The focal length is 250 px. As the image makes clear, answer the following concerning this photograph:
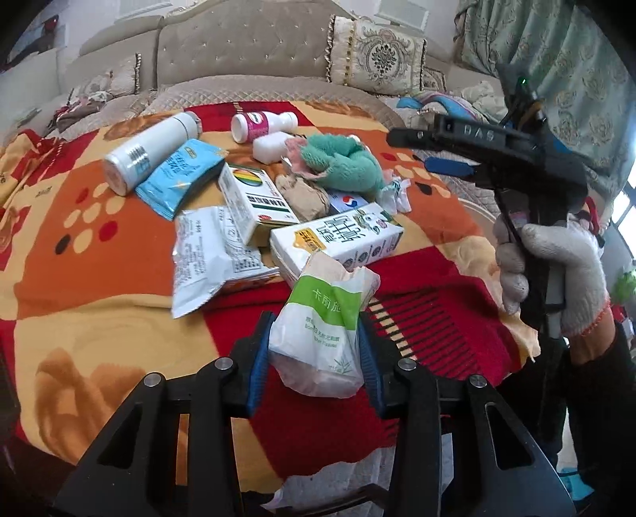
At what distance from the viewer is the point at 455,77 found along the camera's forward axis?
135.5 cm

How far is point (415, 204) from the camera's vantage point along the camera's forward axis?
1.047 feet

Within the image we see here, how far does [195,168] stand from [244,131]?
115 mm

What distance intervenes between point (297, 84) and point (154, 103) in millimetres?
742

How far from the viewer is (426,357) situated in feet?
0.607

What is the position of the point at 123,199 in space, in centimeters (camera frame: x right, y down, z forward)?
(-25.1, -8.0, 24.3)

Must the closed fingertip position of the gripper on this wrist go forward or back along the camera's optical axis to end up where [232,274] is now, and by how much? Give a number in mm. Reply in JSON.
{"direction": "forward", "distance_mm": 44}

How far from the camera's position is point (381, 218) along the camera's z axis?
0.746 feet

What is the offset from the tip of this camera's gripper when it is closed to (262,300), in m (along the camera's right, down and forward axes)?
(-0.042, -0.002, 0.063)

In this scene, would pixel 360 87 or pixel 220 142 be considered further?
pixel 360 87

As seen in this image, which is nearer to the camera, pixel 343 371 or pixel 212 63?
pixel 343 371

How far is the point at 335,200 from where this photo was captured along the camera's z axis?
0.849 feet

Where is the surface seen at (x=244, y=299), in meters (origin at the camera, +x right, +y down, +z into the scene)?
(-0.056, 0.032, 0.189)

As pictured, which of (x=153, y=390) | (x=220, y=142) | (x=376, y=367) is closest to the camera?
(x=153, y=390)

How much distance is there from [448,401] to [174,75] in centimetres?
181.7

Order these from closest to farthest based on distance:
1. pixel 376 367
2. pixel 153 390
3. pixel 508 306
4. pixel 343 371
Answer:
pixel 153 390 < pixel 376 367 < pixel 343 371 < pixel 508 306

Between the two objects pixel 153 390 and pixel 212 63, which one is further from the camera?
pixel 212 63

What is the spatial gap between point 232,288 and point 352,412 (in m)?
0.131

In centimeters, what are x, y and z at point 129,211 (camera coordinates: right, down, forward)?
(-22.6, -5.9, 23.3)

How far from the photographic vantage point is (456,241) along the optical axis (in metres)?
0.285

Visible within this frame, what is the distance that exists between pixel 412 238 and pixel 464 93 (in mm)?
1553

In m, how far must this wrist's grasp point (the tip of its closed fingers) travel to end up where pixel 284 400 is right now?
0.069

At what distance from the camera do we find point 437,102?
37.70 inches

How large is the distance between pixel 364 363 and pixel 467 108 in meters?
1.358

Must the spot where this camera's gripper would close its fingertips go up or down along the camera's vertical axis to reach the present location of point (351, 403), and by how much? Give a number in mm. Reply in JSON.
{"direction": "down", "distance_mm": 70}

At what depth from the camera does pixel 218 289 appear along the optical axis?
0.168m

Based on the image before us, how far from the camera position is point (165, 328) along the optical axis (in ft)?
0.538
